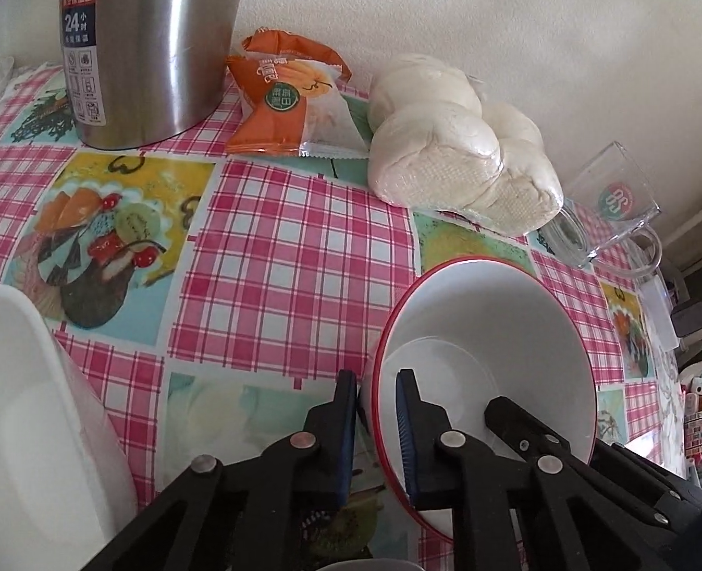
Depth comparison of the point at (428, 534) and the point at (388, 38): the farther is the point at (388, 38).
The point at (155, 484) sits 0.096 m from the camera.
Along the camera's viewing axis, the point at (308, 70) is 0.178 m out.
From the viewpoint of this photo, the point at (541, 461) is 0.062 m away.
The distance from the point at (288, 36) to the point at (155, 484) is 0.293 m.
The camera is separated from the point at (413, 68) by 0.184 m.
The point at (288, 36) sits 0.190 m from the camera.
